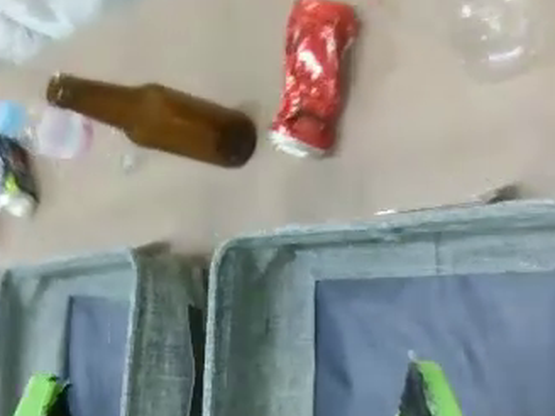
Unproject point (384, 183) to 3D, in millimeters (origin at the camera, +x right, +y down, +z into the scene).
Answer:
(82, -19, 463)

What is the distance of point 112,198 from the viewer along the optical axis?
0.678 m

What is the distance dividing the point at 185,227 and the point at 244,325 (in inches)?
6.36

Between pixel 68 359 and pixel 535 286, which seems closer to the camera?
pixel 535 286

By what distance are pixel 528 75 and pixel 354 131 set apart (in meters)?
0.147

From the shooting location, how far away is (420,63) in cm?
45.5

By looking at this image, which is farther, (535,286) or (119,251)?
(119,251)

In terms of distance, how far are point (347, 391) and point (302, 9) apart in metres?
0.298

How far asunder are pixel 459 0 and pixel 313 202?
19.8cm

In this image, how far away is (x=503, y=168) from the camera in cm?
40.4

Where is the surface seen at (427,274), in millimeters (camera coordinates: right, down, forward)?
(104, 46, 418)

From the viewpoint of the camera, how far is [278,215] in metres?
0.523

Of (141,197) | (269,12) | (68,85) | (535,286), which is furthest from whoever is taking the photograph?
(141,197)

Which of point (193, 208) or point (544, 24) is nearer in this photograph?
point (544, 24)

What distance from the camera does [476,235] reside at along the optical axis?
1.294 feet

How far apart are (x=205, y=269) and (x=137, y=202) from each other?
0.134 meters

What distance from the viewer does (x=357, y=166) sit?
1.571ft

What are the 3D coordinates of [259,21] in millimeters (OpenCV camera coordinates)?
(-15, -178, 569)

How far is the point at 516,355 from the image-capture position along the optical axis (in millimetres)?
372

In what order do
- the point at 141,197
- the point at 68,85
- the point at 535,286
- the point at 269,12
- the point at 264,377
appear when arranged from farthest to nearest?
the point at 141,197
the point at 269,12
the point at 264,377
the point at 68,85
the point at 535,286

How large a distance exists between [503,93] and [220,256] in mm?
232

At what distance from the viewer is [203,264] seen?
0.568m

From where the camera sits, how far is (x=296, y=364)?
47.4cm
